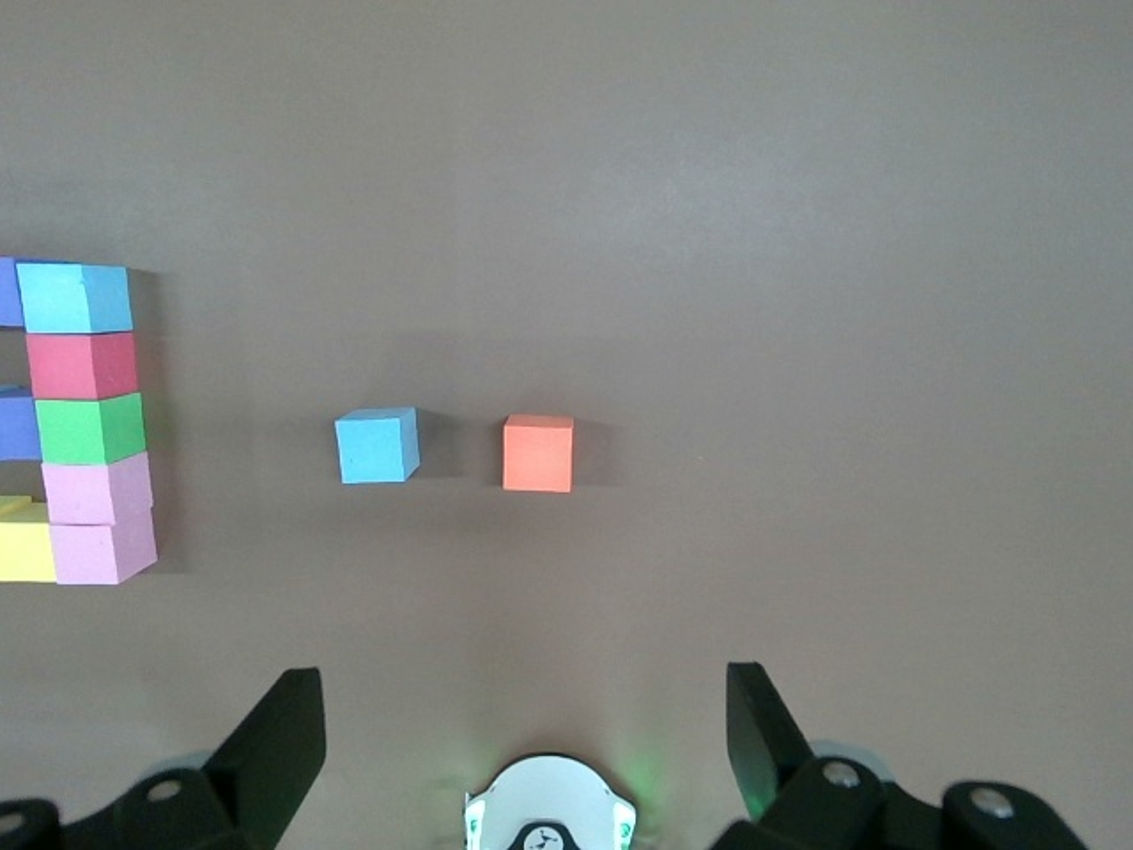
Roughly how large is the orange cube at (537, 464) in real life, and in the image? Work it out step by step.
Real span: about 6.8 cm
Edge pixels: (536, 491), (539, 417)
Apparent span = sqrt((539 - 536)^2 + (491 - 417)^2) = 74 px
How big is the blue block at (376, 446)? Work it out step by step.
Real span: about 7.0 cm
Edge pixels: (338, 448), (416, 444)
Apparent span = sqrt((416 - 338)^2 + (448 - 444)^2) = 78 px
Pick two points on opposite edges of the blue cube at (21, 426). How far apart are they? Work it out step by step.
Real span: about 6.7 cm
Edge pixels: (21, 388), (21, 459)
Apparent span = 459 - 388 = 71 px
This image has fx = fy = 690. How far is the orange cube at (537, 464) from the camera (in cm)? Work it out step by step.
Distance from the camera = focal length * real span / apparent span = 690 * 6.8 / 74 = 63.4 cm
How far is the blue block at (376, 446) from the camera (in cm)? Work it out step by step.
Distance from the camera = focal length * real span / apparent span = 690 * 7.0 / 78 = 61.9 cm
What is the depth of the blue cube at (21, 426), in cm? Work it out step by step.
Distance from the camera = focal length * real span / apparent span = 690 * 6.7 / 71 = 65.1 cm
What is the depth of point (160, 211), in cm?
64.1
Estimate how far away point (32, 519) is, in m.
0.654
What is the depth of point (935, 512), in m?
0.682
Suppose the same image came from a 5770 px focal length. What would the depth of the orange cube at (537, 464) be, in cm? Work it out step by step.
Distance from the camera = focal length * real span / apparent span = 5770 * 6.8 / 74 = 530.2 cm
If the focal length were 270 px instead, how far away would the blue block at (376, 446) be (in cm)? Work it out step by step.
Distance from the camera = focal length * real span / apparent span = 270 * 7.0 / 78 = 24.2 cm
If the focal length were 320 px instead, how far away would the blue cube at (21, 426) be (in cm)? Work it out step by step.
Distance from the camera = focal length * real span / apparent span = 320 * 6.7 / 71 = 30.2 cm
